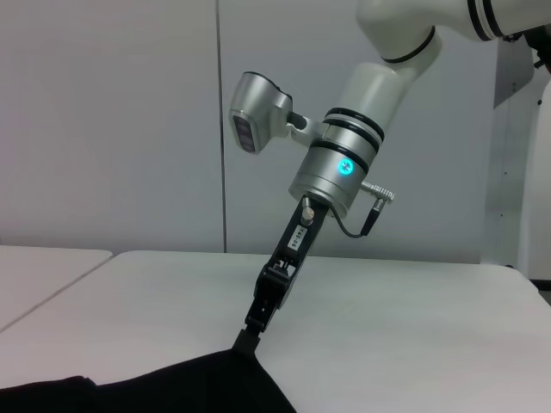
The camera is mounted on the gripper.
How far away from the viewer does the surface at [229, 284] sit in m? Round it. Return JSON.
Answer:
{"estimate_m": 0.67}
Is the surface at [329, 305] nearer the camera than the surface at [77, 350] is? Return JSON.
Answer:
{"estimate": false}
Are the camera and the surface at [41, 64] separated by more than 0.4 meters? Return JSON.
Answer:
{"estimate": true}
